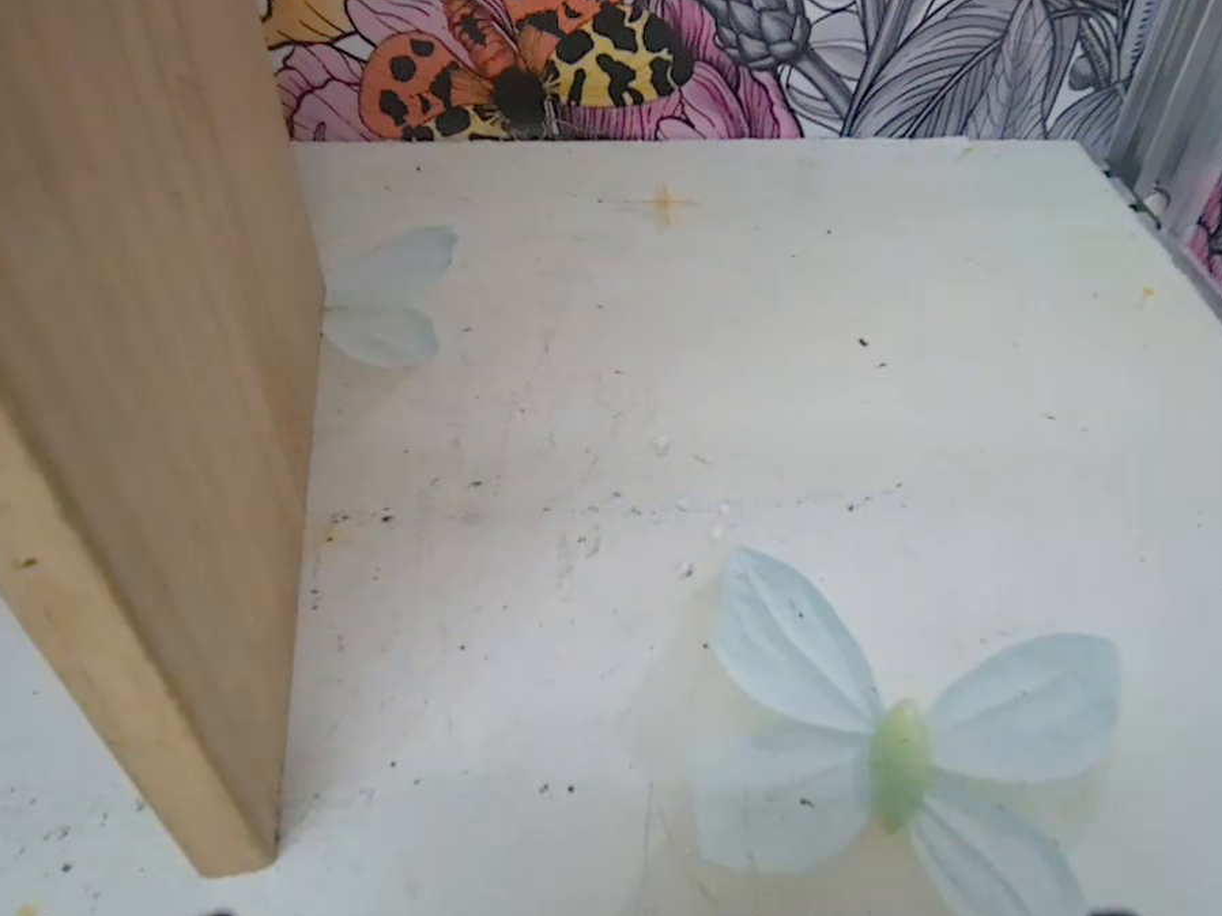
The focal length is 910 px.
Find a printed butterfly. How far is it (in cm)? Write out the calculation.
Position in the image: (564, 49)
Opposite edges: (360, 102), (633, 8)
Size in pixels = √((633 − 360)² + (102 − 8)²) = 289 px
Actual size ≈ 13.3 cm
Depth = focal length × actual size ÷ size in pixels = 910 × 13.3 ÷ 289 = 41.9 cm
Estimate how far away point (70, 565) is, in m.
0.12
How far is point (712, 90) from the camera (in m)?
0.43
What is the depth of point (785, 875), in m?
0.20
